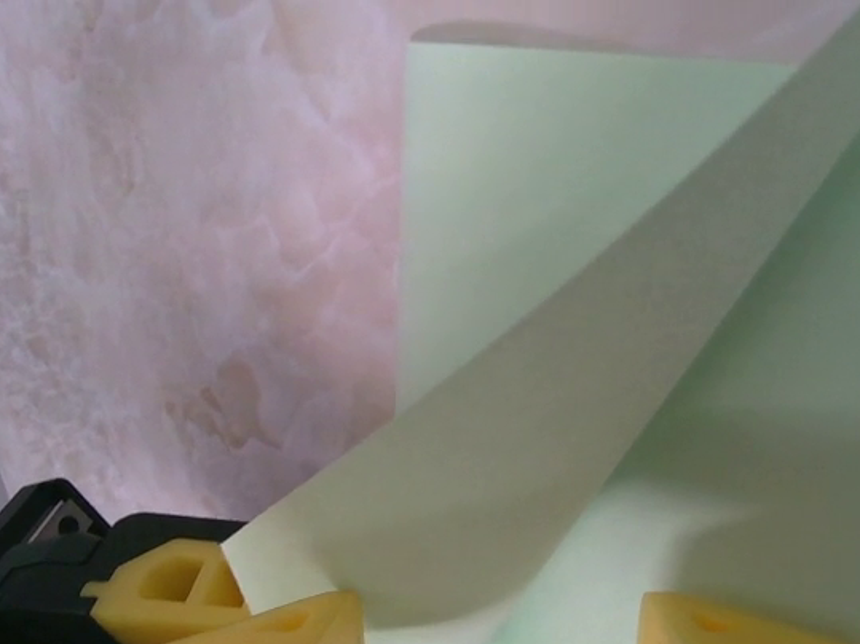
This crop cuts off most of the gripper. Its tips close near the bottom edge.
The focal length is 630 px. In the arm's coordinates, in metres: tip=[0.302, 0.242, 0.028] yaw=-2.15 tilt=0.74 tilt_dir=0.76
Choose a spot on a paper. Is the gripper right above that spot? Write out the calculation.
Paper: pixel (442, 514)
Where the gripper would land: (577, 566)
Gap right in the image ≈ -0.010 m
Gap up in the image ≈ 0.015 m
Image right, in the arm's axes = (cos(yaw), sin(yaw)) = (cos(-2.15), sin(-2.15)) = (-0.547, -0.837)
Image up, in the arm's axes = (-sin(yaw), cos(yaw)) = (0.837, -0.547)
Move = gap right × image right + gap up × image up = -0.010 × (-0.547, -0.837) + 0.015 × (0.837, -0.547) = (0.018, 0.000) m
Target = tip + move = (0.302, 0.242) + (0.018, 0.000) = (0.320, 0.242) m
Length of the move = √(0.018² + 0.000²) = 0.018 m
Lined up (within 0.02 m)? 0.018 < 0.02, so yes
